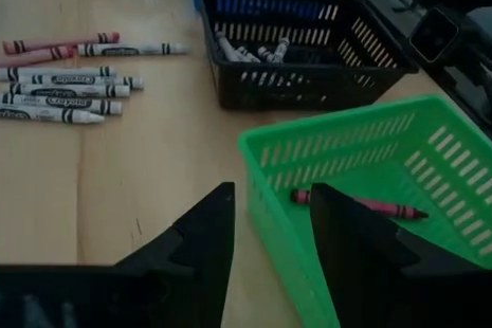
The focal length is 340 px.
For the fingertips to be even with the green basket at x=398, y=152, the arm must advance 0.14 m.
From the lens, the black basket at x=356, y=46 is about 0.31 m away.
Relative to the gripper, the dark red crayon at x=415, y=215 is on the right.
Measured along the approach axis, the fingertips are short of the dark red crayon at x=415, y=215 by 0.10 m.
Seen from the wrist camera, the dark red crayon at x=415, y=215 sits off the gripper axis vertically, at 0.07 m down.
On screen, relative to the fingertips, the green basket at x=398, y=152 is higher.
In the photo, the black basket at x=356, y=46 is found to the right of the gripper.
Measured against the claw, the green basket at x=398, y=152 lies right.
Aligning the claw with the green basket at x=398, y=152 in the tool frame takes 0.10 m right and 0.04 m down.
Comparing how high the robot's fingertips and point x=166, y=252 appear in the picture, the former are higher.
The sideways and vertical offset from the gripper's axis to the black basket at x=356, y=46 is 0.09 m right and 0.03 m up.
